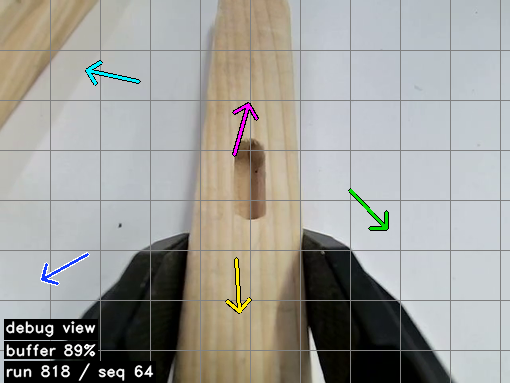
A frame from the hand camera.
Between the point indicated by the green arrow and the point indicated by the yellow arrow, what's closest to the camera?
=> the point indicated by the yellow arrow
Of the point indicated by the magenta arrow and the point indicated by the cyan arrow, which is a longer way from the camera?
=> the point indicated by the cyan arrow
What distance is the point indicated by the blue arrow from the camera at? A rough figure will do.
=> 0.10 m
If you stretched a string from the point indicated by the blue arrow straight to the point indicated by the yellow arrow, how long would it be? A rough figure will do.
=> 0.09 m
